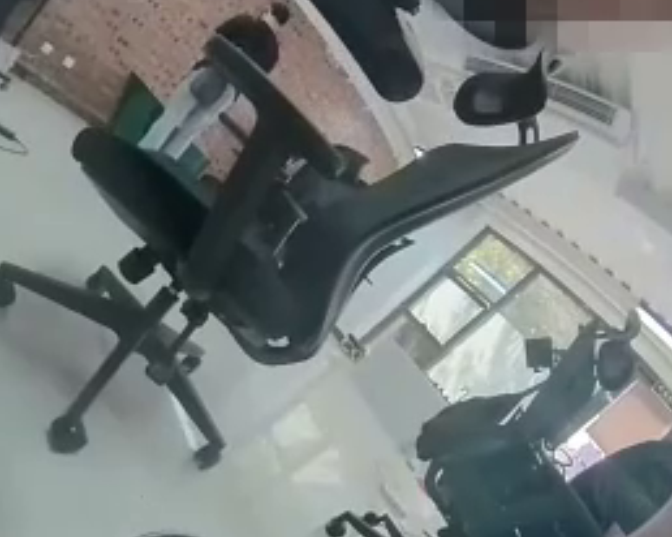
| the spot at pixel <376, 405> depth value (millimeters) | 4013 |
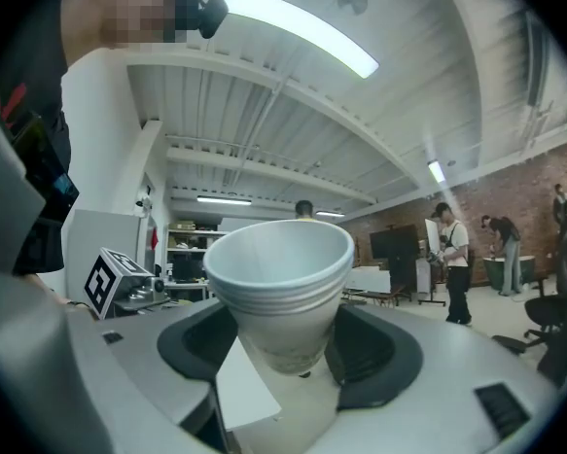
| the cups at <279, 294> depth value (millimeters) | 57 |
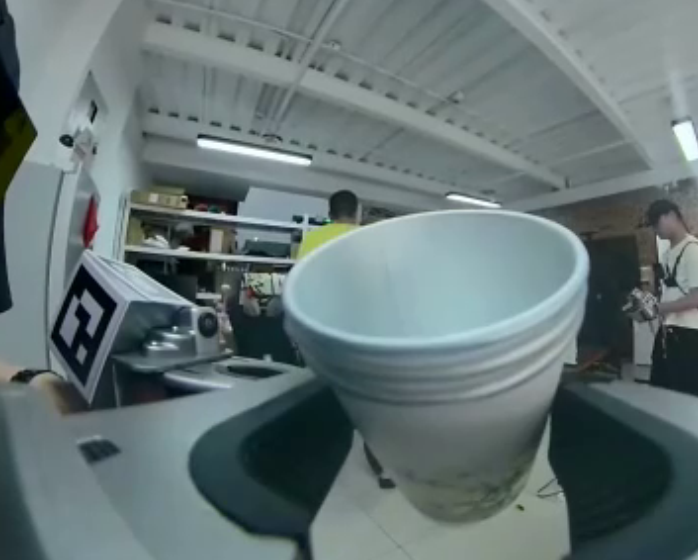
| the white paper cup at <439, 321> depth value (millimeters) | 109 |
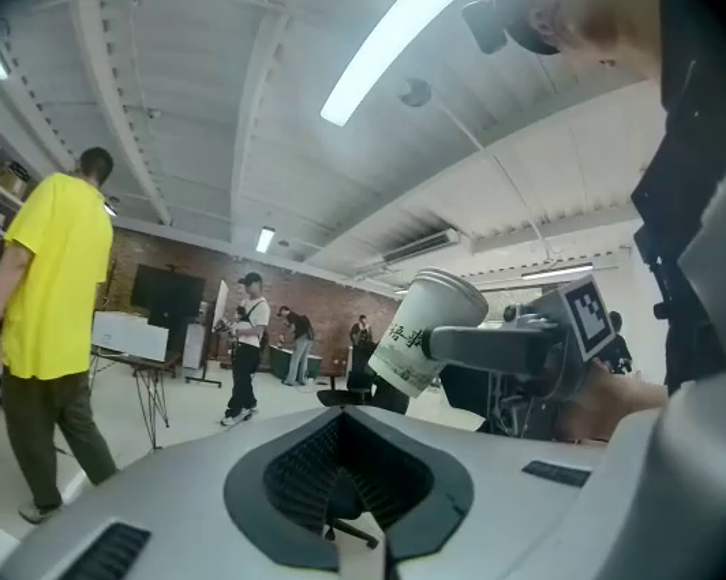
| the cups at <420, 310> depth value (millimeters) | 164 |
